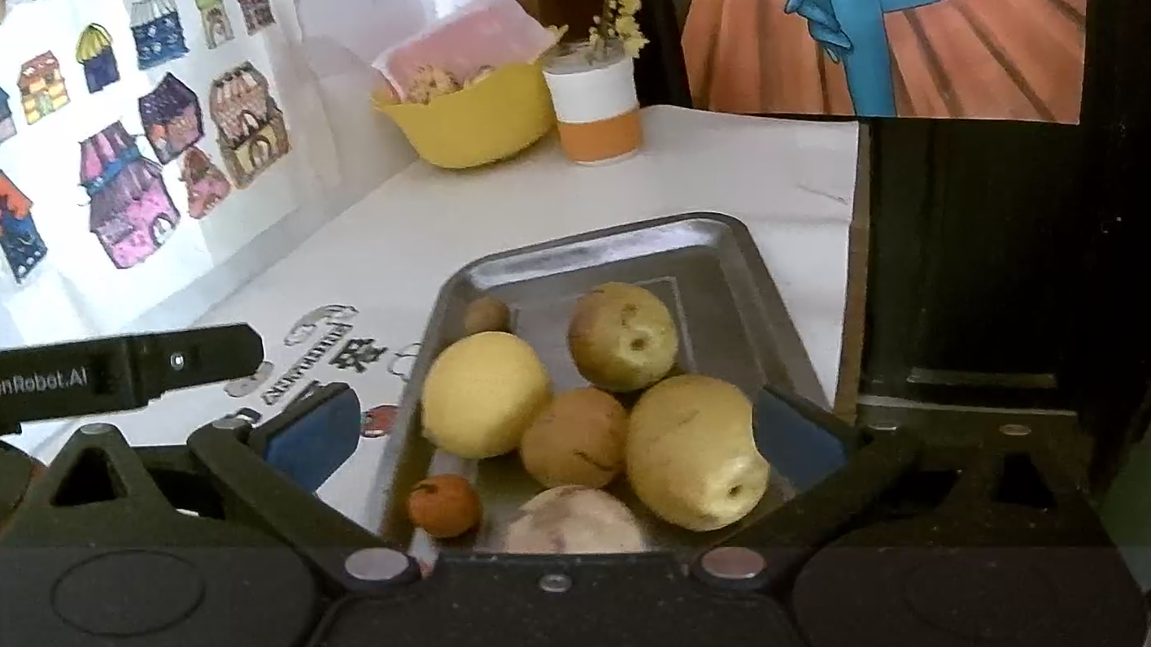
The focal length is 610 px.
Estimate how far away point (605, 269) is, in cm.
39.9
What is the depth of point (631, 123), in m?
0.551
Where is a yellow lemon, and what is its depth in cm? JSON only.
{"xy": [485, 394], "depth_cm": 25.6}
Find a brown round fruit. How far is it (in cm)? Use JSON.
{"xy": [574, 439], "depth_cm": 22.6}
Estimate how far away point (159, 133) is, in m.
0.408
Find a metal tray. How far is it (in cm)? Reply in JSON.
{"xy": [712, 244], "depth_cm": 38.6}
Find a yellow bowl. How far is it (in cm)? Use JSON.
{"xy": [477, 126], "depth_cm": 56.5}
